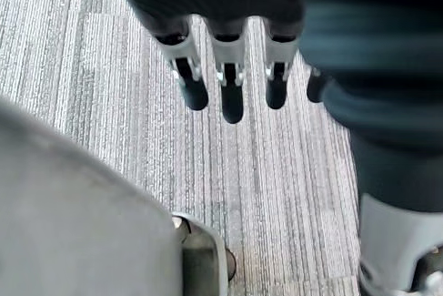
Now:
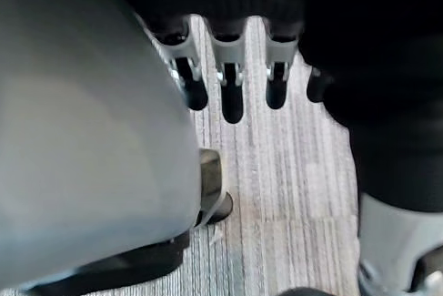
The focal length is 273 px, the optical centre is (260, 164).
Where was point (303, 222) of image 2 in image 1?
[319, 284]
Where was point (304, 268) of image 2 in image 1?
out of view
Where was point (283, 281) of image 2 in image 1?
out of view
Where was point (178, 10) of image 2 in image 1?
on the gripper
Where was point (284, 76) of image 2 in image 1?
on the gripper
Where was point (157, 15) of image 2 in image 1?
on the gripper
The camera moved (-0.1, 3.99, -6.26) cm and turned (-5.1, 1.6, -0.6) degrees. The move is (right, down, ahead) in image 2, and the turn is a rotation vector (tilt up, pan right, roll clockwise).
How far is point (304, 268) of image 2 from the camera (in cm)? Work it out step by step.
In image 1: out of view, so can't triangulate
Estimated depth ≈ 48.6 cm
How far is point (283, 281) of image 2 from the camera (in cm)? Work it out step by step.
In image 1: out of view, so can't triangulate
Estimated depth ≈ 47.1 cm
